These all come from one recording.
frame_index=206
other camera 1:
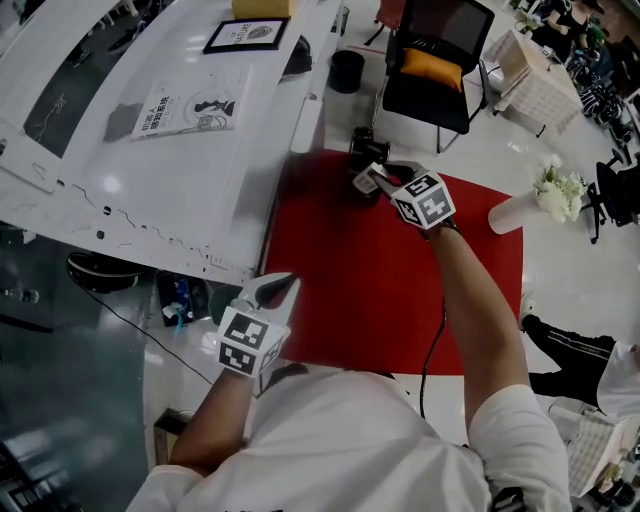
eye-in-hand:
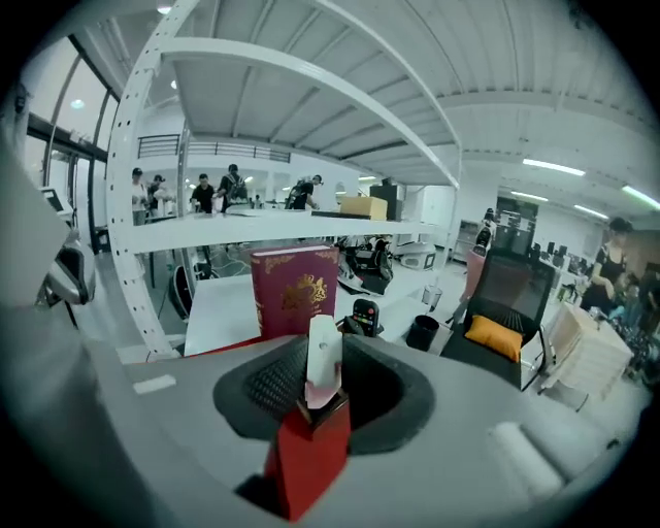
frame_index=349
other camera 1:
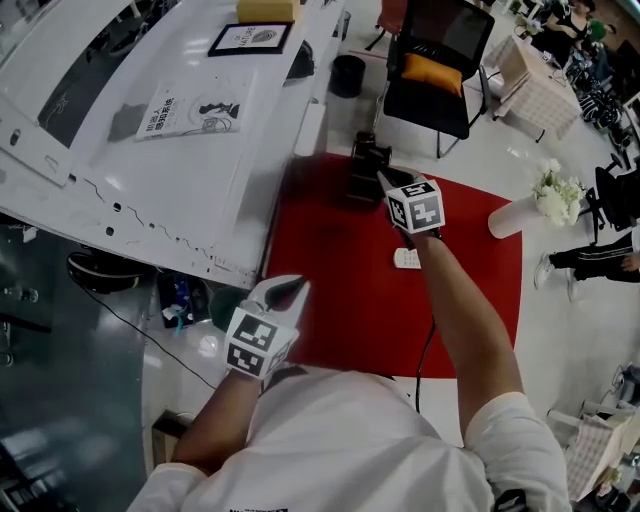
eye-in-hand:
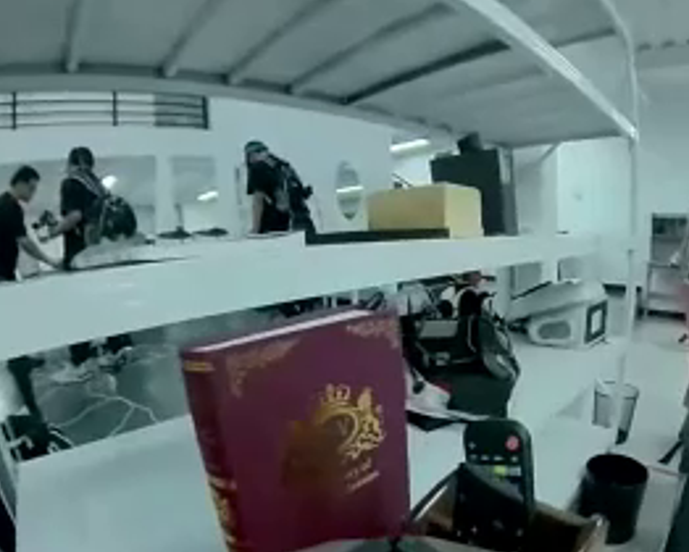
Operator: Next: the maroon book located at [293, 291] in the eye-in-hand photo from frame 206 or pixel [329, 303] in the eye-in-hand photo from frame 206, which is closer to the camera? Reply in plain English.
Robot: The maroon book located at [293, 291] in the eye-in-hand photo from frame 206, by the look of it.
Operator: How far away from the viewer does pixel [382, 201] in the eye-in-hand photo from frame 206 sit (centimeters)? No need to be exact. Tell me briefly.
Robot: Around 59cm.
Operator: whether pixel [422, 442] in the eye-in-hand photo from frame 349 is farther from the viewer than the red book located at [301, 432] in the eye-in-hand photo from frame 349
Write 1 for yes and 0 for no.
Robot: 1
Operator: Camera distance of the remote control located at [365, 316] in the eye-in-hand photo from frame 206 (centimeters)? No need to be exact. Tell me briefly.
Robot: 23cm from the camera.
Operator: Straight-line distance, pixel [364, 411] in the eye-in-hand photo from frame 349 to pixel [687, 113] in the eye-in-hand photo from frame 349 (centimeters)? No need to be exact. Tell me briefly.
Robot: 553cm or so.
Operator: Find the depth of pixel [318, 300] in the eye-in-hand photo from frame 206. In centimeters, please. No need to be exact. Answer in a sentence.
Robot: Its depth is about 31cm.
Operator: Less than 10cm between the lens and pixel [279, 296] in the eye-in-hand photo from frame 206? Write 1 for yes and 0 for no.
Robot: 0
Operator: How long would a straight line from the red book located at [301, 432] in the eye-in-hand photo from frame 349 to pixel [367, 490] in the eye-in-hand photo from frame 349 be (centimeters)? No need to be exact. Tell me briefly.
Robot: Looks like 9cm.
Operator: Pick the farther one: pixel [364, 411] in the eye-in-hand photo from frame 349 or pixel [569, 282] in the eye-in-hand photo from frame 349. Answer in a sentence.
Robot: It would be pixel [569, 282] in the eye-in-hand photo from frame 349.
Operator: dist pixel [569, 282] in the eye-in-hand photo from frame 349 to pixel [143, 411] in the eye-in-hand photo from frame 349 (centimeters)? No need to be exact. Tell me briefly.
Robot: Roughly 216cm.
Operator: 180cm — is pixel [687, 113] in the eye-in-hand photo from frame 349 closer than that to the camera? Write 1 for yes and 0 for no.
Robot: 0
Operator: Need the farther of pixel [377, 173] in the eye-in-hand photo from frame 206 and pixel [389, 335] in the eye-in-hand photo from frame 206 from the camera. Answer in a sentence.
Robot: Pixel [377, 173] in the eye-in-hand photo from frame 206 is farther.
